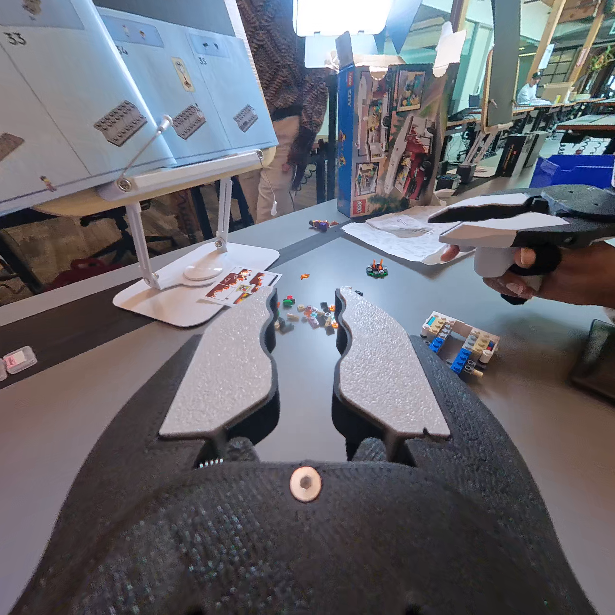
From this vantage point, how far off is point [397, 194]? In m, please.
=> About 0.597m
From this vantage point, how far off is point [247, 94]? In m, please.
=> About 0.350m
From this vantage point, how far off is point [235, 91]? In m, please.
=> About 0.334m
From this vantage point, how far off is point [437, 23]? In m, please.
=> About 4.545m
